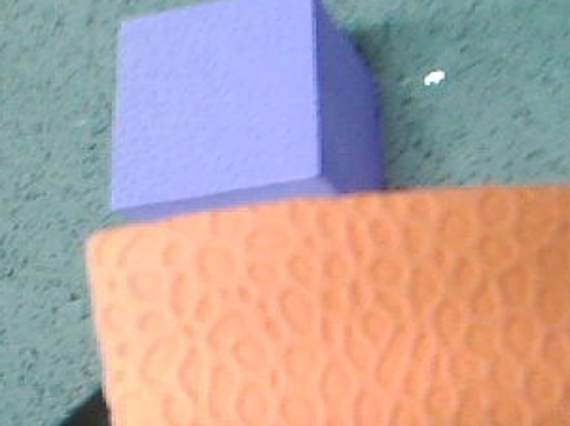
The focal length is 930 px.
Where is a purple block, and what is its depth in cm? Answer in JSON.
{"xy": [239, 103], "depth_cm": 25.0}
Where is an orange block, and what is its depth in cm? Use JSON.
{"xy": [389, 347], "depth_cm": 8.9}
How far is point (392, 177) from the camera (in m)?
0.293
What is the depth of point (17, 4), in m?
0.368
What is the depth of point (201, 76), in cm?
25.7
